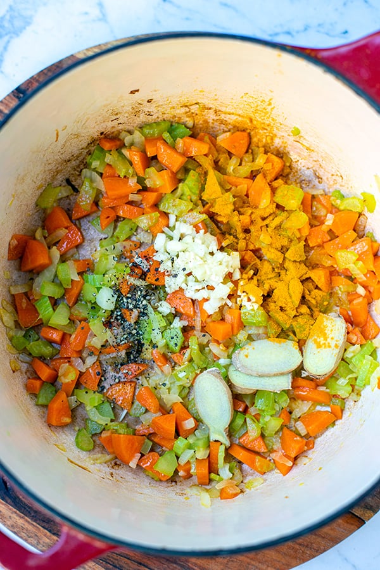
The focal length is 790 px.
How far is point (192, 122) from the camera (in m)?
0.453
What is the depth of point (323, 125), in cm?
42.9
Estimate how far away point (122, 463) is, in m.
0.443
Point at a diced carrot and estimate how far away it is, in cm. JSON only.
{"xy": [250, 458], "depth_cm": 43.9}
